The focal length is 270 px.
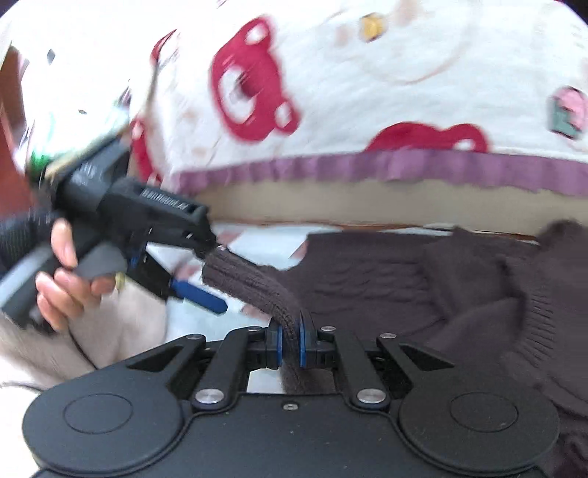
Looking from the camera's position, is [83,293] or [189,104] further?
[189,104]

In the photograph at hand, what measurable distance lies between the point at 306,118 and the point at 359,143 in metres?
0.101

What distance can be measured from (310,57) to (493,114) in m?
0.283

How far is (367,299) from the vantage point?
0.294 m

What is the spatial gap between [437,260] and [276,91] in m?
0.374

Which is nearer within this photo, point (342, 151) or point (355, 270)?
point (355, 270)

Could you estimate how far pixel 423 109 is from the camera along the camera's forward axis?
0.300 metres

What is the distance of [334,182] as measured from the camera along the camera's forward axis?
46.3 cm

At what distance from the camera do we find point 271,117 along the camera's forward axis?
44.8 cm

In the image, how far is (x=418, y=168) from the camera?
1.177 feet

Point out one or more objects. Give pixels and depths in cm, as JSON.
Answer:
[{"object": "white quilt", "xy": [368, 92], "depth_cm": 33.1}, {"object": "sweater", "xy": [423, 287], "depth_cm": 27.8}]

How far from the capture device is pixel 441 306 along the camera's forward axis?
0.803 ft

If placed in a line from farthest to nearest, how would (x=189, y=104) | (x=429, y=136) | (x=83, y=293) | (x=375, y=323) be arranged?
(x=189, y=104) > (x=429, y=136) > (x=375, y=323) > (x=83, y=293)

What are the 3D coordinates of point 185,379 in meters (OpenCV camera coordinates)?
(-0.031, 0.037, 0.071)

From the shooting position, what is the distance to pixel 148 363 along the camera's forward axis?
0.072 metres

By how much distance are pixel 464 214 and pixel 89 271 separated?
1.525ft

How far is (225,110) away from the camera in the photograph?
497 millimetres

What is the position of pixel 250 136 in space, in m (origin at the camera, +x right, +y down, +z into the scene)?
(-0.078, -0.237, 0.501)
